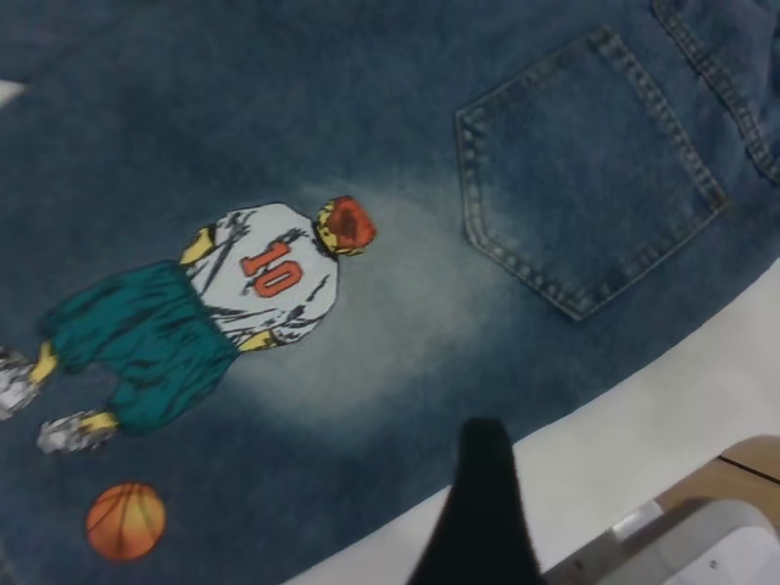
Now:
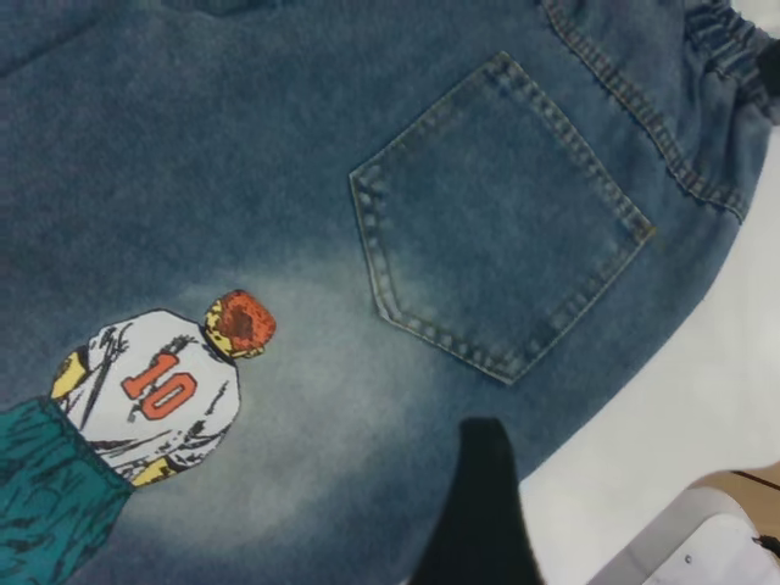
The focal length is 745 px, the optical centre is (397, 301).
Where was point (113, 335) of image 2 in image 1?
[238, 219]
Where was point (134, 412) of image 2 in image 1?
[248, 288]
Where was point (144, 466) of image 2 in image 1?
[250, 335]
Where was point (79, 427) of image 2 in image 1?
[201, 292]
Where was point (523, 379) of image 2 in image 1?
[591, 317]
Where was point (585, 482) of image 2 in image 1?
[639, 419]
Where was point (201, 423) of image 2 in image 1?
[302, 307]
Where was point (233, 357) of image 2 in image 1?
[337, 253]
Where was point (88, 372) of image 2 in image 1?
[214, 247]
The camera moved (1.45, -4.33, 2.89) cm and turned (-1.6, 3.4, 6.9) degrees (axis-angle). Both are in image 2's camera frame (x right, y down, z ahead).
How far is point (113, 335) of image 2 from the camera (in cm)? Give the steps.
Same point in image 1: (238, 219)
Lens distortion: small
Corrected for the turn = (238, 219) rotated by (1.6, -3.4, -6.9) degrees = (180, 219)
Disparity in y = 219 − 335 = -116 px
Pixels from centre = 219 − 301 = -82 px
Depth = (focal length × move down − pixels from centre × move ahead) / disparity = (745 × (-4.33) − (-82) × 2.89) / (-116) = (-3225.85 − (-236.98)) / (-116) = -2988.87 / (-116) = 25.8 cm
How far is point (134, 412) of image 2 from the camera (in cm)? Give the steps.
Same point in image 1: (248, 288)
Lens distortion: small
Corrected for the turn = (248, 288) rotated by (1.6, -3.4, -6.9) degrees = (200, 288)
Disparity in y = 288 − 412 = -124 px
Pixels from centre = 288 − 301 = -13 px
Depth = (focal length × move down − pixels from centre × move ahead) / disparity = (745 × (-4.33) − (-13) × 2.89) / (-124) = (-3225.85 − (-37.57)) / (-124) = -3188.28 / (-124) = 25.7 cm
